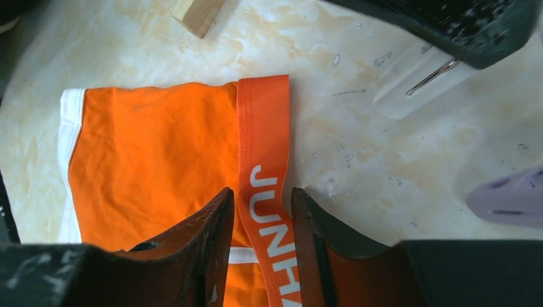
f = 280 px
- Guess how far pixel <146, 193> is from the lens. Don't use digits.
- eighteen centimetres
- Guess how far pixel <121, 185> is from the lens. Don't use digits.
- nineteen centimetres
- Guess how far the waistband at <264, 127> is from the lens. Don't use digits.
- fifteen centimetres
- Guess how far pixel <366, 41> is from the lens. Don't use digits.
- sixteen centimetres
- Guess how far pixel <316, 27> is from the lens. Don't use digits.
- seventeen centimetres
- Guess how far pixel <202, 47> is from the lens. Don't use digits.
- twenty centimetres
